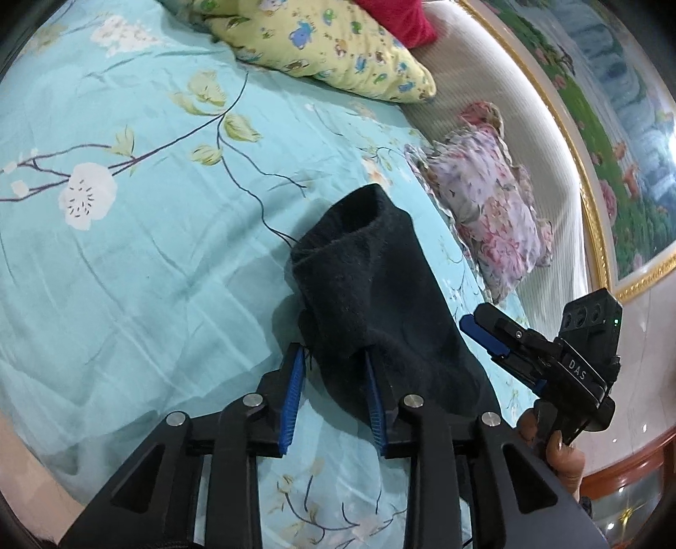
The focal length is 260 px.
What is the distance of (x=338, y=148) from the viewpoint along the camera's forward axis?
249 mm

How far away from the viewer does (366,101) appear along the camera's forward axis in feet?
1.345

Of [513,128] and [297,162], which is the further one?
[513,128]

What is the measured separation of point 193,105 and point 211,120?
0.73 inches

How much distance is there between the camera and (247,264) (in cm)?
12.5

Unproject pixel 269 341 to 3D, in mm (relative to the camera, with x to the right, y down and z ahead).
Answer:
(-30, 28, 119)

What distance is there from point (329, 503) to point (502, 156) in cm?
64.8

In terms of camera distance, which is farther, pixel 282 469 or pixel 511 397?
pixel 511 397

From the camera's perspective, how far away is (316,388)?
0.128 metres

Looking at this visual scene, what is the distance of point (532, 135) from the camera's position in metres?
0.396

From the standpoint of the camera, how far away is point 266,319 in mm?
122

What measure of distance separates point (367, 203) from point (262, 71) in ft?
0.671

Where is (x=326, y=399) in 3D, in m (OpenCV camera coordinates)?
(-0.003, 0.062, 0.130)

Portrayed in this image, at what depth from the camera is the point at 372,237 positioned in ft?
0.471

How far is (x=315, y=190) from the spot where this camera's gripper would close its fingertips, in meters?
0.122

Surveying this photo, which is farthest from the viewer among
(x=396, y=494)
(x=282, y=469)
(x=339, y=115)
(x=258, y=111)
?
(x=339, y=115)

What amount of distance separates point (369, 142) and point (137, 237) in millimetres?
329

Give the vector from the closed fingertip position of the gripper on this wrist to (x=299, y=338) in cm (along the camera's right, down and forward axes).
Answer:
(-1.7, -0.7, 0.2)

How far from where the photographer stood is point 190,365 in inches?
3.50

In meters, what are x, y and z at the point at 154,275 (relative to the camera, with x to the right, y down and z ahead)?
(-0.073, -0.003, 0.088)

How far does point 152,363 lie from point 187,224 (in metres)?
0.064

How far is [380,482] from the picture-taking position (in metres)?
0.133

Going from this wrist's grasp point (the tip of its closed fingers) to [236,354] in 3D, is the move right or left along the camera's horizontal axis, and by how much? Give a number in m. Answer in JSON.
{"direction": "left", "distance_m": 0.042}

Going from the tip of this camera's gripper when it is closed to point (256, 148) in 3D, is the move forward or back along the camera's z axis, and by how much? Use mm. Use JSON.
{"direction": "forward", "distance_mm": 24}

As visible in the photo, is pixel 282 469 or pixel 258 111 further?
pixel 258 111

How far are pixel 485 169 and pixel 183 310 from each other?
1.864ft

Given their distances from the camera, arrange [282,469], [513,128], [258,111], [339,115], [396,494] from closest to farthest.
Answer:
[282,469] < [396,494] < [258,111] < [339,115] < [513,128]
